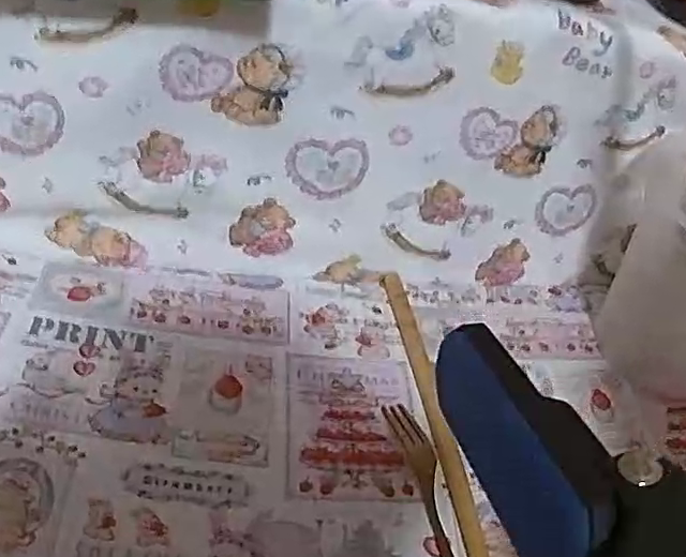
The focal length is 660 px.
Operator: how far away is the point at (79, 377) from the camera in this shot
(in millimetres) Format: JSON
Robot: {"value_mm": 249}
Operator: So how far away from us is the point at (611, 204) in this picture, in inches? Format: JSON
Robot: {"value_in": 13.2}
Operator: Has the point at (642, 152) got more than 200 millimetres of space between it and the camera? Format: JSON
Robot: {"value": true}
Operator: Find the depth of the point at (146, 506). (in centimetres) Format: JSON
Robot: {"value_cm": 21.5}
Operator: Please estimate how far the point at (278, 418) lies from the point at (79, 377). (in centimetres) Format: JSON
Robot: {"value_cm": 8.1}
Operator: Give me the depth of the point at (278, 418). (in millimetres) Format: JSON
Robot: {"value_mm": 260}
